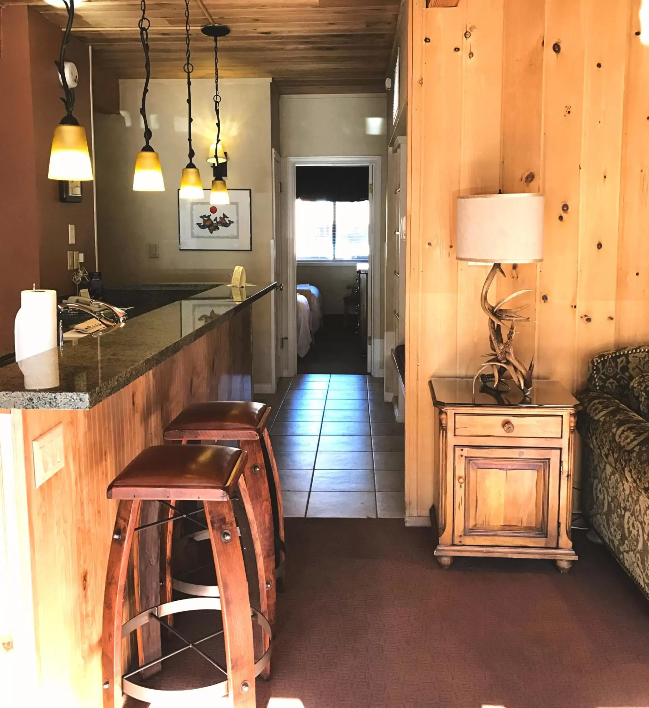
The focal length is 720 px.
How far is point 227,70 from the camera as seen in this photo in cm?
576

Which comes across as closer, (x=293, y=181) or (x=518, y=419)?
(x=518, y=419)

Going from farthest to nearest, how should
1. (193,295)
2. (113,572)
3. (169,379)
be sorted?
1. (193,295)
2. (169,379)
3. (113,572)

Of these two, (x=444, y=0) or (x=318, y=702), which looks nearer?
(x=318, y=702)

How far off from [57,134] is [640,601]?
2688 millimetres

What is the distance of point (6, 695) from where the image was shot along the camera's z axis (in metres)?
1.64

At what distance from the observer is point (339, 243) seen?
1089 centimetres

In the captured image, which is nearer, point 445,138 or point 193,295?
point 445,138

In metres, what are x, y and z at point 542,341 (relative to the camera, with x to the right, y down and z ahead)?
(1.00, -0.06, 3.30)

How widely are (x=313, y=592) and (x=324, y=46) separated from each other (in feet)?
12.7

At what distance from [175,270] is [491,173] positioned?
3.74m

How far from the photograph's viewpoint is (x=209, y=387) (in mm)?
3355

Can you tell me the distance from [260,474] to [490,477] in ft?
3.36

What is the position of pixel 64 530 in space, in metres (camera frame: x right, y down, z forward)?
(-0.65, 0.44, 1.79)

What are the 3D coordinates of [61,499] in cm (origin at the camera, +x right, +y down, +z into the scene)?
(-65, 36, 177)

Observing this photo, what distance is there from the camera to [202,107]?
239 inches

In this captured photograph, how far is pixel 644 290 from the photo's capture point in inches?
128

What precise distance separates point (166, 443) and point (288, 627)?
778mm

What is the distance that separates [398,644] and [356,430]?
2753 mm

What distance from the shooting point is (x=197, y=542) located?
3098mm

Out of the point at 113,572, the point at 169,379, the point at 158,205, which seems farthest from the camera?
the point at 158,205

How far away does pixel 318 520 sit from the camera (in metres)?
3.49

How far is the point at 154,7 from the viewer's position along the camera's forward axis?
4227 mm
